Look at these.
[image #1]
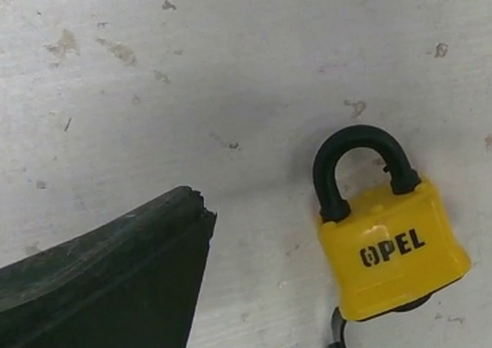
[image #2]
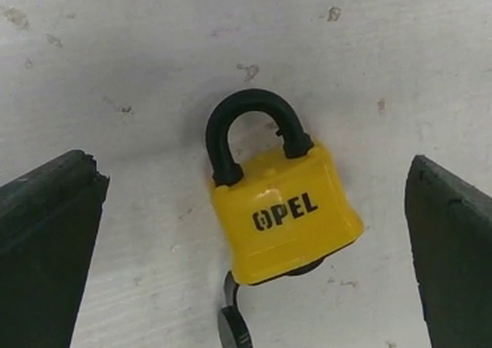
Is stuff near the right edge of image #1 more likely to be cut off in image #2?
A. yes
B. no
B.
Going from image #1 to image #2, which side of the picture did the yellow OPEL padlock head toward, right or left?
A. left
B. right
A.
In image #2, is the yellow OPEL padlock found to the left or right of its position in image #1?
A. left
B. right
A.
